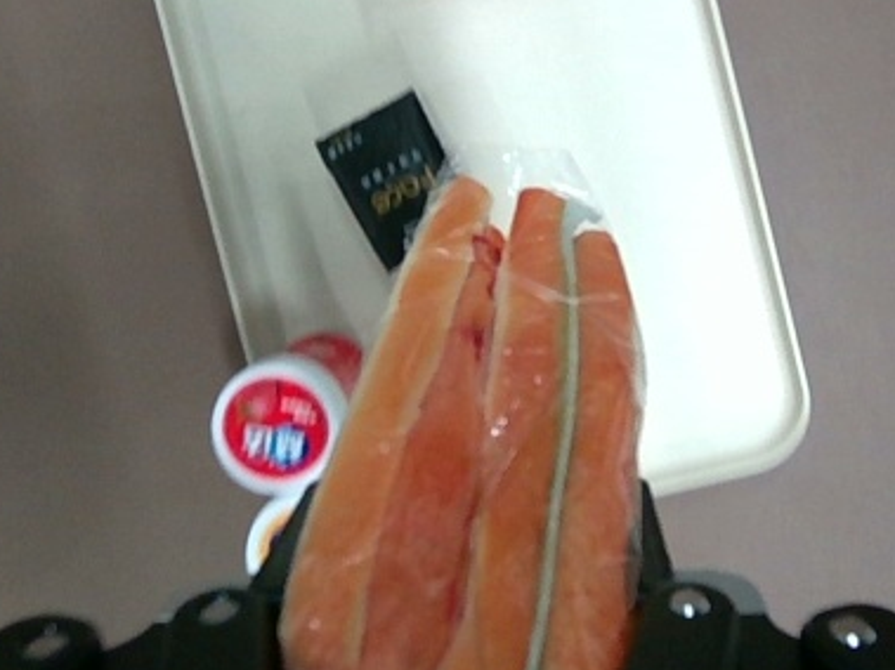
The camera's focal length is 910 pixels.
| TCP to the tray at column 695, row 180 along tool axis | 303 mm |
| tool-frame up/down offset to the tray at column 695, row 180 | up: 28 mm |
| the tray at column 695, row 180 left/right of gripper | right |
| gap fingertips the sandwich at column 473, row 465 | 31 mm |
